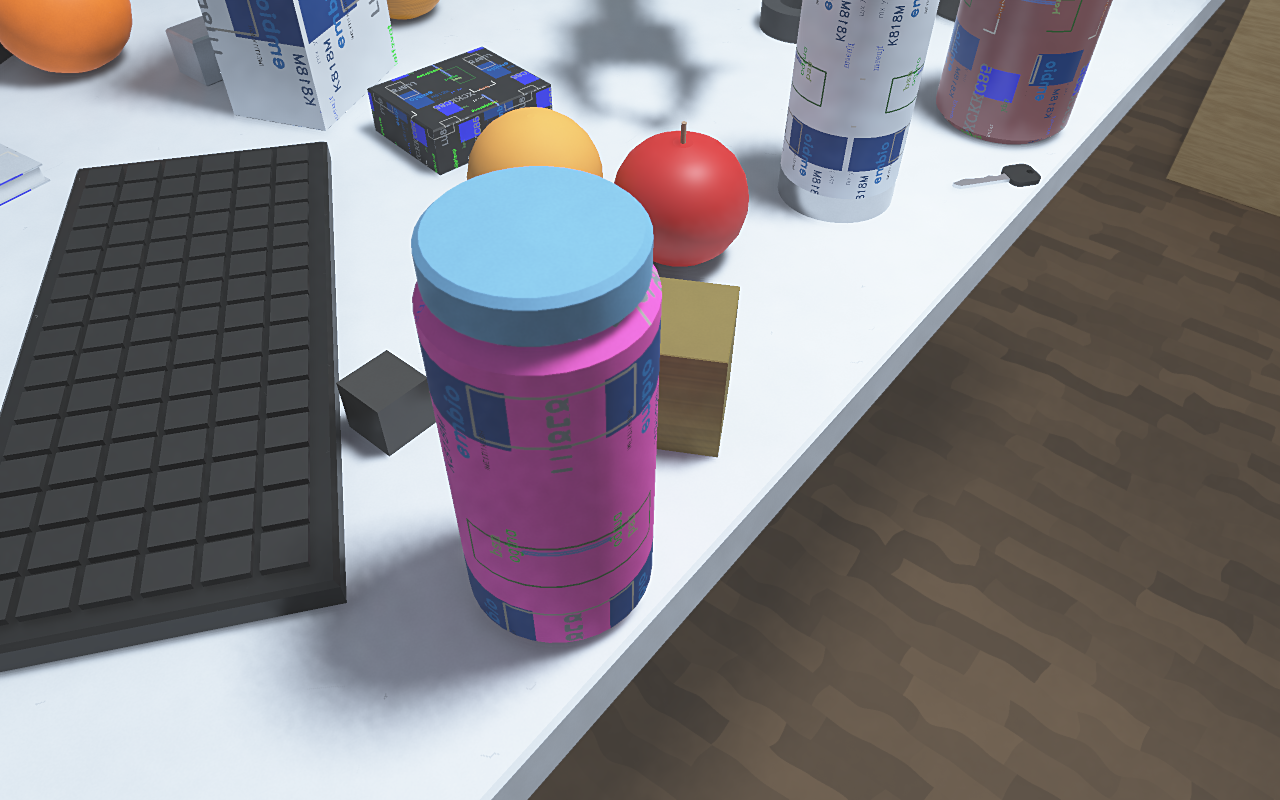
Looking through the camera, the key at [1008, 174] is about 0.523 meters away.
From the viewpoint of this photo, the box at [452, 105] is 0.520 meters away.
Looking through the camera, the keyboard at [176, 409] is about 0.368 meters away.
Comparing the spot at [1277, 241] and the cube at [387, 402], the smaller distance from the camera belongs to the cube at [387, 402].
